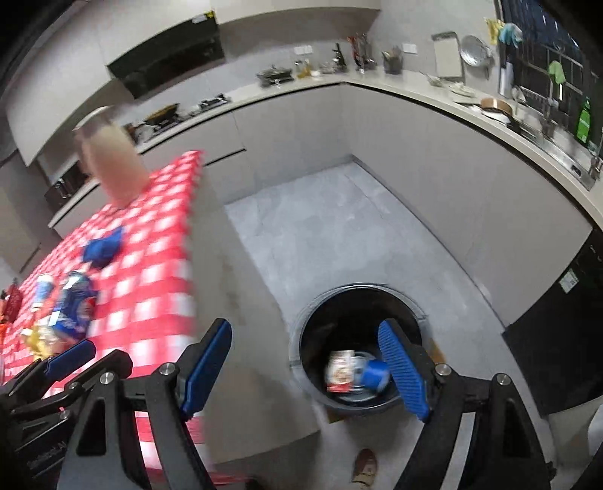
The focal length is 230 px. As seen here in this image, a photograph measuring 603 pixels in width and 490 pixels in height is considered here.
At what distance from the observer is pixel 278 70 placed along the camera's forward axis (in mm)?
1455

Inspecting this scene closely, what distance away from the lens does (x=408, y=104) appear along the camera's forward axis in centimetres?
92.0

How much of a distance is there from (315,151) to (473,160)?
1.320m

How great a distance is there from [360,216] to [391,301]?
118.1 centimetres

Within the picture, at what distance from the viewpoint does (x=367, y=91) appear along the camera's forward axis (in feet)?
3.843

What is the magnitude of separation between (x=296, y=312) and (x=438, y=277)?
798 millimetres

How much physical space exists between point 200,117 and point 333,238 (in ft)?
4.139

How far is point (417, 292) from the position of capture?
1.095m

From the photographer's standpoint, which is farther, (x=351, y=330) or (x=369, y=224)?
(x=369, y=224)

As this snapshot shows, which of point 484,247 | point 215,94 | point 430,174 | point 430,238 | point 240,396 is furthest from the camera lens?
point 215,94

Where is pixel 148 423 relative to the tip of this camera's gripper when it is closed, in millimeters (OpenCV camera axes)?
(-148, 119, 12)

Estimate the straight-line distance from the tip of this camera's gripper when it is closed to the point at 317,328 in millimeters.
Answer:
333

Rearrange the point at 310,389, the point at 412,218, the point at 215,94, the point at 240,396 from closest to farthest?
the point at 240,396
the point at 310,389
the point at 412,218
the point at 215,94

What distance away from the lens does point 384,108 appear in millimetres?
1120

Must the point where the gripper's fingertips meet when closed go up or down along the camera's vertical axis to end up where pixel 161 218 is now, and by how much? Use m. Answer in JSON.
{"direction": "up", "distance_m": 0.109}

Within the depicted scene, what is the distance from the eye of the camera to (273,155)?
1.701m

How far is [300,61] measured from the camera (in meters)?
1.474

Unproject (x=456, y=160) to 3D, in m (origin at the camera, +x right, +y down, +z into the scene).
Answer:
(0.706, -0.457, 0.822)

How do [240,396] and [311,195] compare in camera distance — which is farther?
[311,195]

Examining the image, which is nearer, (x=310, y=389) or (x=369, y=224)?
(x=310, y=389)

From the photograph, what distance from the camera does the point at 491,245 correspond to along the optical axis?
808mm

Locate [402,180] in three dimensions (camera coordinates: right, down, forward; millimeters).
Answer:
(655, -522, 1363)

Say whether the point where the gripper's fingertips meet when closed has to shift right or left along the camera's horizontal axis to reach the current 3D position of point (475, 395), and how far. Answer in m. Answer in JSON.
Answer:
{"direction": "right", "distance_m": 0.063}

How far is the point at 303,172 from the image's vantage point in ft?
6.250

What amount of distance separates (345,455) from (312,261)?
41.19 inches

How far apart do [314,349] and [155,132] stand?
1933mm

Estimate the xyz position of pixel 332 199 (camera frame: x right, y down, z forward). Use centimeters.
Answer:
(21.8, -44.6, 167.5)
